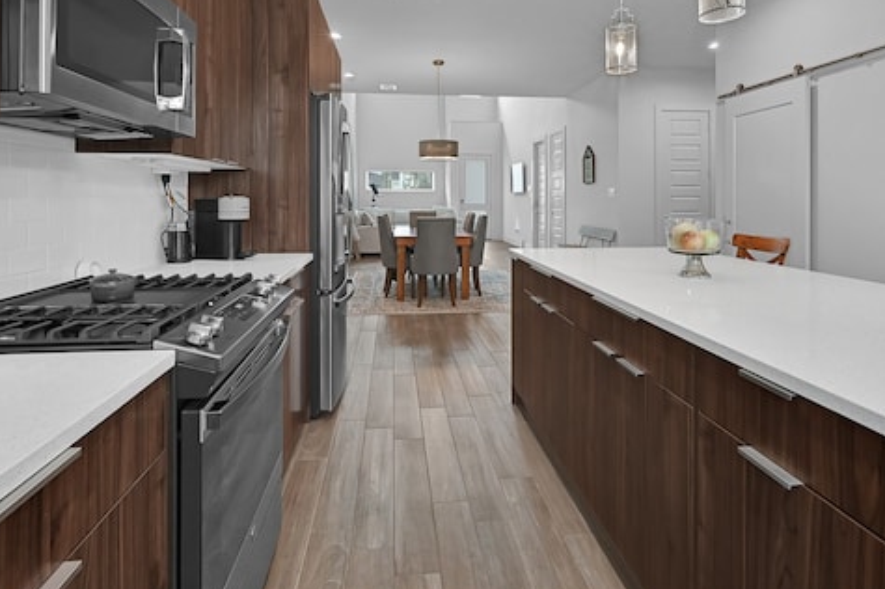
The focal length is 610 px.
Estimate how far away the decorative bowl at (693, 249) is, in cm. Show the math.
Edge pixels: (693, 215), (693, 278)
Physical span: about 21.8 cm
Span in the image = 278 - 215 = 63 px
Depth = focal length * physical span / span in the image = 610 * 21.8 / 63 = 211.1 cm
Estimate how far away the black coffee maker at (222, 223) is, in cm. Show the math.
Edge pixels: (225, 195), (225, 259)
Physical span: about 29.4 cm
Span in the image = 259 - 195 = 64 px
Depth = focal length * physical span / span in the image = 610 * 29.4 / 64 = 280.2 cm
